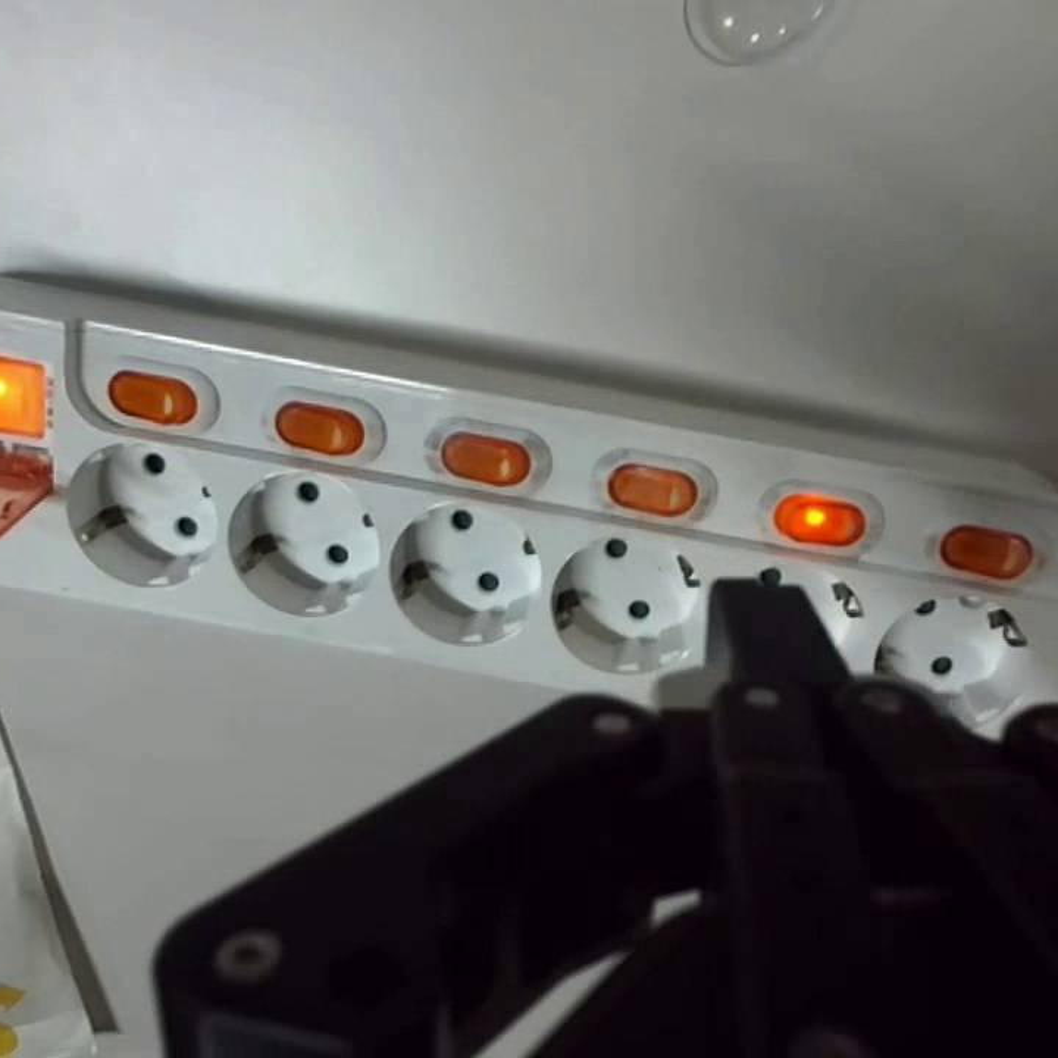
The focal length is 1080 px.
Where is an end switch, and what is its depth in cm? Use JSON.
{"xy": [985, 550], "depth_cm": 27.2}
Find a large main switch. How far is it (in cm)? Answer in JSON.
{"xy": [2, 393], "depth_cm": 27.3}
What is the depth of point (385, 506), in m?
0.272
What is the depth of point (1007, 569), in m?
0.274
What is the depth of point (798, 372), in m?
0.291
